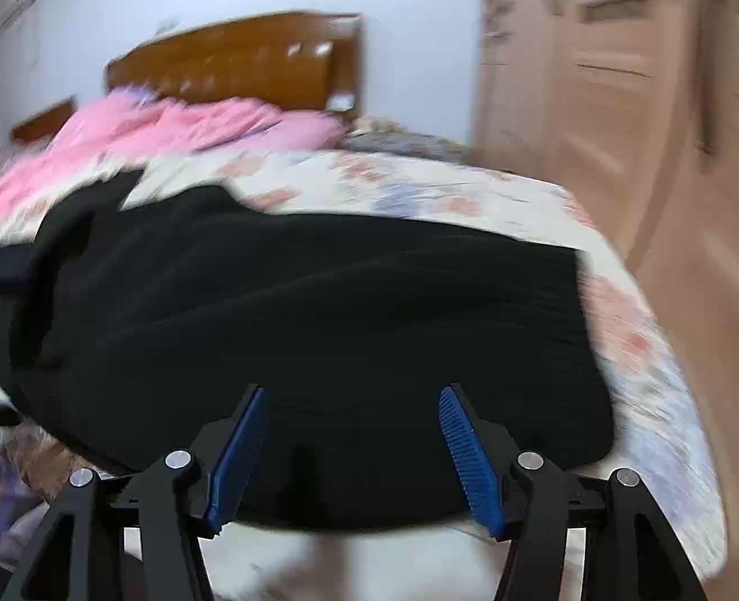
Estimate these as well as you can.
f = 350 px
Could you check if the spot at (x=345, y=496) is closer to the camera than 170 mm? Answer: yep
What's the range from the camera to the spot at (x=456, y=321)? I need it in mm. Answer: About 201 mm from the camera.
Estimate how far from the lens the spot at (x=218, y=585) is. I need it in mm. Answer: The depth is 105 mm.
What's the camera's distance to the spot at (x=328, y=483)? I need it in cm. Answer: I'd say 13.6 cm.
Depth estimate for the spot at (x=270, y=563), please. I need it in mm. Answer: About 114 mm.
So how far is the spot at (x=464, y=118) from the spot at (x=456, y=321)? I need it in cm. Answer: It comes to 169.5 cm.
